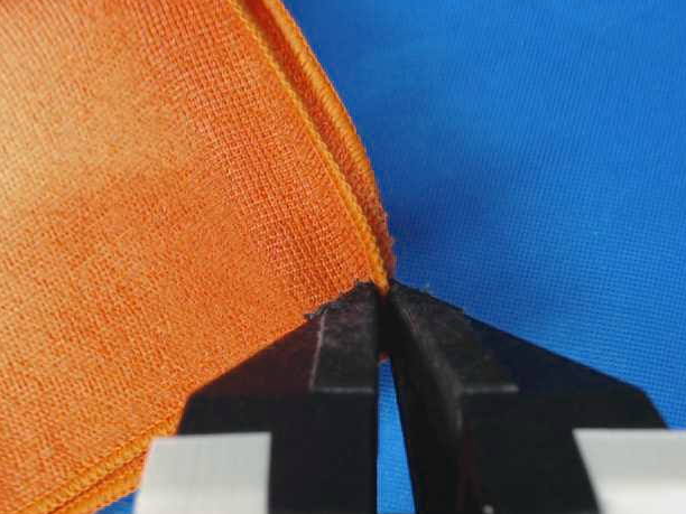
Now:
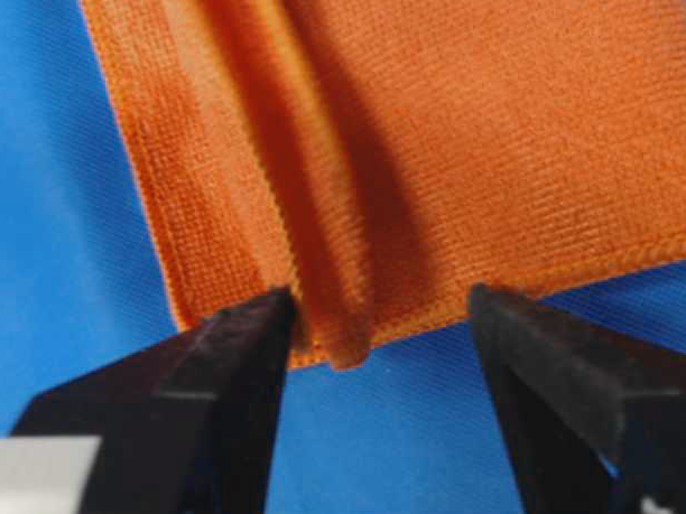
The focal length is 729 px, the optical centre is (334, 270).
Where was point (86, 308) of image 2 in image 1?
out of view
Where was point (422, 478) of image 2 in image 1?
out of view
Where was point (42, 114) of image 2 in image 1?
out of view
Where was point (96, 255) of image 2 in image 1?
out of view
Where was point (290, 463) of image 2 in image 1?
out of view
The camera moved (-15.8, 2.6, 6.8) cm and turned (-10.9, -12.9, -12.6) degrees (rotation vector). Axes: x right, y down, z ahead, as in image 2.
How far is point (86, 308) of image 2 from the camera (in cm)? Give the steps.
Same point in image 1: out of view, so can't triangulate
Depth by eye: about 20.8 cm
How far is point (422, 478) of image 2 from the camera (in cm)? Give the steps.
Same point in image 1: out of view, so can't triangulate
Depth by eye: about 19.1 cm
